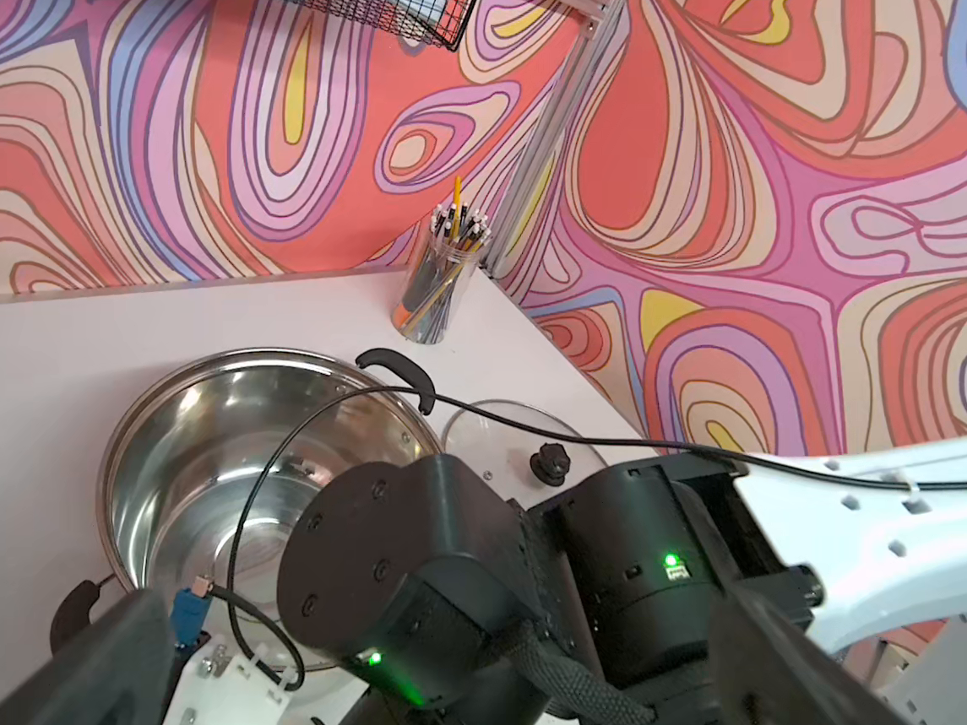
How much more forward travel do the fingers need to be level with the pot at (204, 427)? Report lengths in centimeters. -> 32.3 centimeters.
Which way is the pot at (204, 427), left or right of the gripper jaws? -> Left.
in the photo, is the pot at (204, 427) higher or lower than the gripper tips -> Higher.
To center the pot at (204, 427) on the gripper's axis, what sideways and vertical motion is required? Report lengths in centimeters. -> Left by 20.0 centimeters, down by 21.6 centimeters.
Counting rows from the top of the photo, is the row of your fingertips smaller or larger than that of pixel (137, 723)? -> Smaller.
